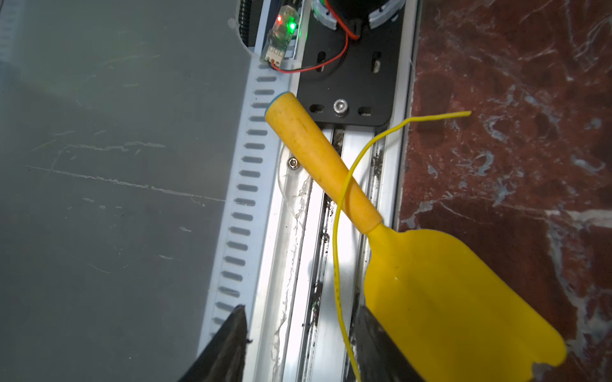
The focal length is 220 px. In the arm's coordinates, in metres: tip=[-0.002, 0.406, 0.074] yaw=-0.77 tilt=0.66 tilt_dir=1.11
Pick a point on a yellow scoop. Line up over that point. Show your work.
Yellow scoop: pixel (447, 298)
Where the gripper would land: (316, 281)
Offset right in the picture: about 0.080 m
Offset up in the picture: about -0.003 m
Picture right, in the arm's axes = (cos(yaw), sin(yaw)) = (cos(-0.77), sin(-0.77)) = (0.718, -0.696)
Picture up, in the arm's axes = (-sin(yaw), cos(yaw)) = (0.696, 0.718)
Move = offset right * picture right + offset up * picture up = 0.080 * (0.718, -0.696) + (-0.003) * (0.696, 0.718) = (0.055, -0.058) m
Goal = tip + move = (-0.002, 0.406) + (0.055, -0.058) = (0.053, 0.348) m
Length of the move = sqrt(0.055^2 + (-0.058)^2) = 0.080 m
Lined up already (within 0.02 m)? 0.080 >= 0.02, so no
